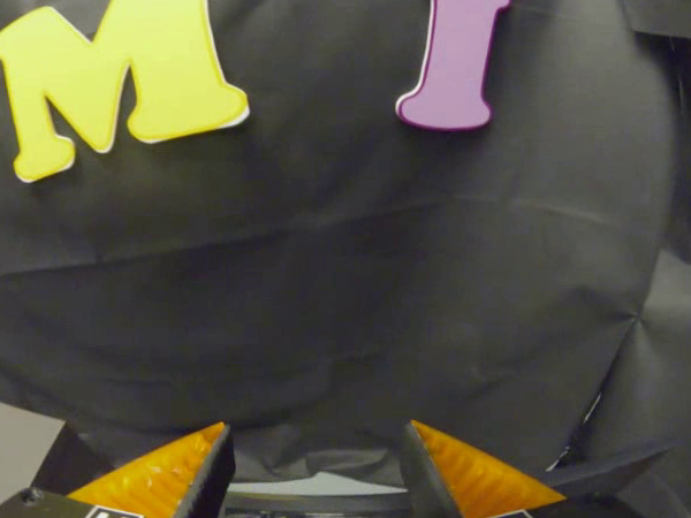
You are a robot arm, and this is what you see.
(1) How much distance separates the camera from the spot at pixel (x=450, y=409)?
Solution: 62 cm
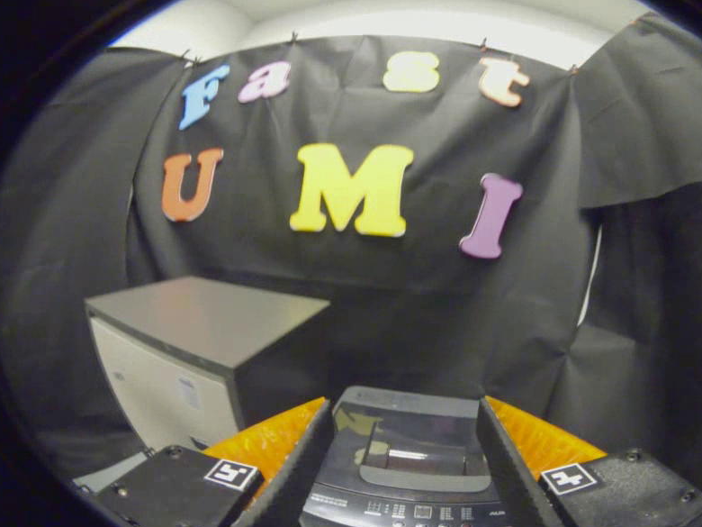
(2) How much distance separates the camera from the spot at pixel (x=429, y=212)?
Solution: 87 cm
